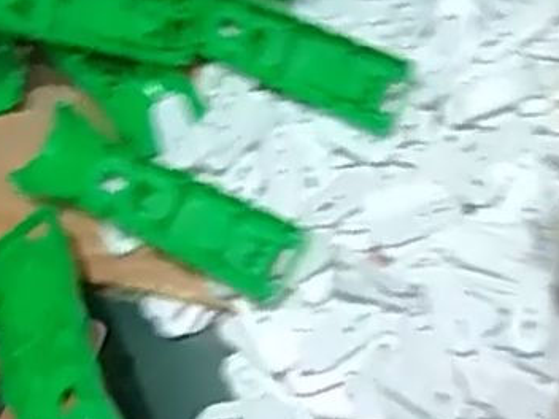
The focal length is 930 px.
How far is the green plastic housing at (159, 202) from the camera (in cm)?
49.8
